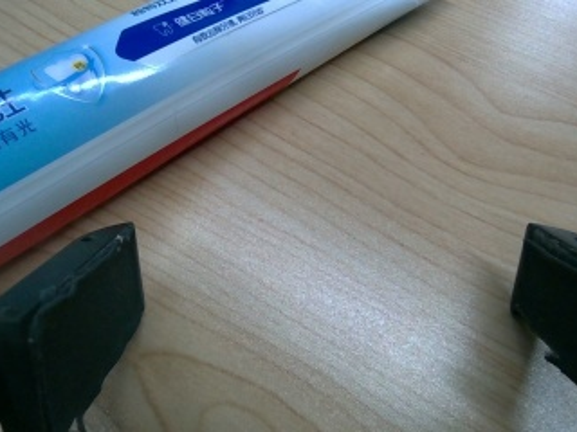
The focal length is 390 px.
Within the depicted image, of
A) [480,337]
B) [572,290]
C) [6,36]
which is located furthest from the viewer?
[6,36]

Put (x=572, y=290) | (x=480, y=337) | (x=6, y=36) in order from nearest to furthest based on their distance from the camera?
(x=572, y=290)
(x=480, y=337)
(x=6, y=36)

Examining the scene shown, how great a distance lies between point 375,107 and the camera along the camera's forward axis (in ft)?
0.419

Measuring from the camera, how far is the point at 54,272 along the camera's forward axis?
0.212 ft

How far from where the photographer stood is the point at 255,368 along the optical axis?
0.093m

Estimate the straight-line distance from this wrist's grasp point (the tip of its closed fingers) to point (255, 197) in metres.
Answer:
0.023

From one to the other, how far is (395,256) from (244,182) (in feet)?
0.157

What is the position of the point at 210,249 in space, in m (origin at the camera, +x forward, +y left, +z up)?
(0.106, 0.021, -0.009)

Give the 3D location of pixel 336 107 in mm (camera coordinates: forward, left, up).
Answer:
(128, -16, 36)

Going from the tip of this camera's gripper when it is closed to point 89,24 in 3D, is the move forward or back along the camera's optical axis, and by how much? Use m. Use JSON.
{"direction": "forward", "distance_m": 0.036}

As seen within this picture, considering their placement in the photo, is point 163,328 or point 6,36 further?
point 6,36

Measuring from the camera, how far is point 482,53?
0.454ft

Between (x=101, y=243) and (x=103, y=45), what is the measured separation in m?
0.052

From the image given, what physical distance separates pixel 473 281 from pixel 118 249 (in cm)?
8.5

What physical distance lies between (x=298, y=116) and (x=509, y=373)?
92mm

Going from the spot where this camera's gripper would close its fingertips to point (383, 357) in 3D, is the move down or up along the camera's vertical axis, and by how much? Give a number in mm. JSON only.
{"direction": "down", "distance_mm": 27}

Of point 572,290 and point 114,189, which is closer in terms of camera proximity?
point 572,290

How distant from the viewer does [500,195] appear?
0.369 ft

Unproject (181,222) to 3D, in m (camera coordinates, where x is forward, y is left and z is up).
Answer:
(0.110, 0.030, -0.002)

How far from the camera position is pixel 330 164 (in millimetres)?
118

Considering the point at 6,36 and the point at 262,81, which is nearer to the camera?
the point at 262,81

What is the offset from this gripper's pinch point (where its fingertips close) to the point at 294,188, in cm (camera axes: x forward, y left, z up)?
(0.2, 0.8, 1.5)

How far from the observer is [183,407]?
0.089 m

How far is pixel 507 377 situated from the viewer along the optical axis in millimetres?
91

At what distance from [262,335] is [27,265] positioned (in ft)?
0.214

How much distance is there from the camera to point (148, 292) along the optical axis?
10.1cm

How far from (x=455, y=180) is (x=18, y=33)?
0.164 metres
